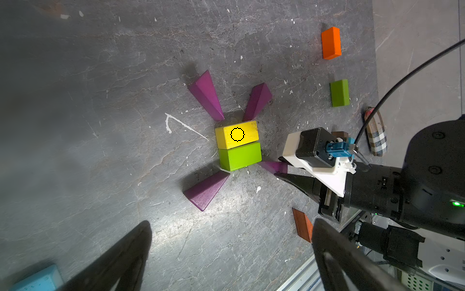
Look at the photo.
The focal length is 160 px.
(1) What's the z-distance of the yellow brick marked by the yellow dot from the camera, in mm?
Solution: Approximately 231 millimetres
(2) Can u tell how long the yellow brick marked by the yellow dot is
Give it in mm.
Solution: Approximately 64 millimetres
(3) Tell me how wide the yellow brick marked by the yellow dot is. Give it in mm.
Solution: Approximately 29 millimetres
